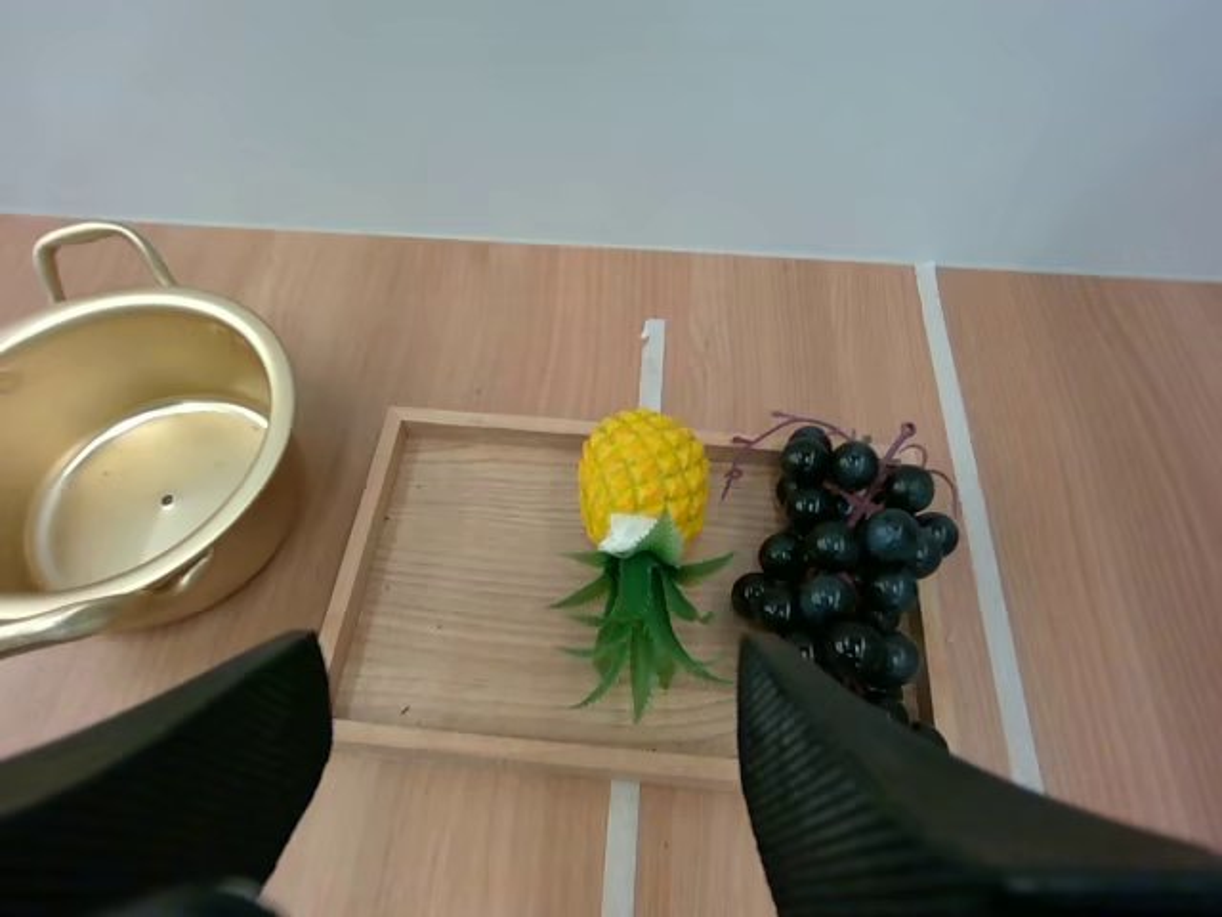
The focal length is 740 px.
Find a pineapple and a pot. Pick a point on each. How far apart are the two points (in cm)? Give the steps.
Pineapple: at (638, 507), depth: about 29.7 cm
Pot: at (136, 478), depth: about 37.0 cm
Difference in the image plane: about 25.1 cm
Depth difference = 37.0 - 29.7 = 7.3 cm
Straight-line distance = sqrt(difference in the image plane^2 + depth difference^2) = sqrt(25.1^2 + 7.3^2) = 26.1 cm
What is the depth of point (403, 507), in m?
0.359
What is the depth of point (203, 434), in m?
0.384
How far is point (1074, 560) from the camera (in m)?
0.354
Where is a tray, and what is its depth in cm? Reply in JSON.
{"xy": [459, 593], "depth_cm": 33.7}
